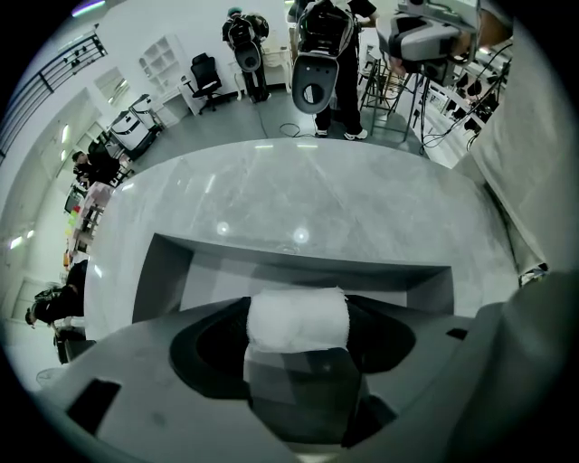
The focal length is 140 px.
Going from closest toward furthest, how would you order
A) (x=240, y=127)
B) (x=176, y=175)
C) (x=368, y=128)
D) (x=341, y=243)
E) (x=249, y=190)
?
(x=341, y=243) < (x=249, y=190) < (x=176, y=175) < (x=368, y=128) < (x=240, y=127)

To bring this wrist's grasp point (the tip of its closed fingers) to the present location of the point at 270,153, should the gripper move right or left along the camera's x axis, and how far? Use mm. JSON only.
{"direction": "left", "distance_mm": 41}

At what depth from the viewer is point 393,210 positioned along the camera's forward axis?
134 millimetres

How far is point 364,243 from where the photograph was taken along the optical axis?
125 mm

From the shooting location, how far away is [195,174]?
0.616 feet

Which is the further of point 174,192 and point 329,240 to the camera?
point 174,192

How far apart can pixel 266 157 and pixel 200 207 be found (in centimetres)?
11.4

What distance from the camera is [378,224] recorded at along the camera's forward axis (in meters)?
0.130

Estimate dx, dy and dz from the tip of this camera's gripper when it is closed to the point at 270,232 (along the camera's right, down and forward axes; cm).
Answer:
(-3.0, -5.2, 2.9)

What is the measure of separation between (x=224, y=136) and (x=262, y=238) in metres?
1.965

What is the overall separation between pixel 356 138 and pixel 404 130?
73.9 centimetres

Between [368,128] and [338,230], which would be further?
[368,128]

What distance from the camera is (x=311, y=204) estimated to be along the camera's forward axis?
0.146 m

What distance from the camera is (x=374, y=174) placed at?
15.4 centimetres

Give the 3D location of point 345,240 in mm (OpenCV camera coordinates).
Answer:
(52, 9, 129)

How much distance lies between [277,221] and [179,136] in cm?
300.9

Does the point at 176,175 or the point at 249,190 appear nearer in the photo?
the point at 249,190

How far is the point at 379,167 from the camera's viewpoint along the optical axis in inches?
6.17

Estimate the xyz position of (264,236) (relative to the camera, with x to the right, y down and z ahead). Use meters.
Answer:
(-0.028, 0.005, 0.138)

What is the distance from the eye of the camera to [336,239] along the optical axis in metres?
0.130

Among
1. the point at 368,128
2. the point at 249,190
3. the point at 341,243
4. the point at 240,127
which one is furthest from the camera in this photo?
the point at 240,127

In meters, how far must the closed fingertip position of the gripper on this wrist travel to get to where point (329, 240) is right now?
0.057

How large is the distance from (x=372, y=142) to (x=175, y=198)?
5.368 ft

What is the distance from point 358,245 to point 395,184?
10.3cm

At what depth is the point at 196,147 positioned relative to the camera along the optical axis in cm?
143.8

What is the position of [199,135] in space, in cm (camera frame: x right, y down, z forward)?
(-138.6, -143.8, 156.0)
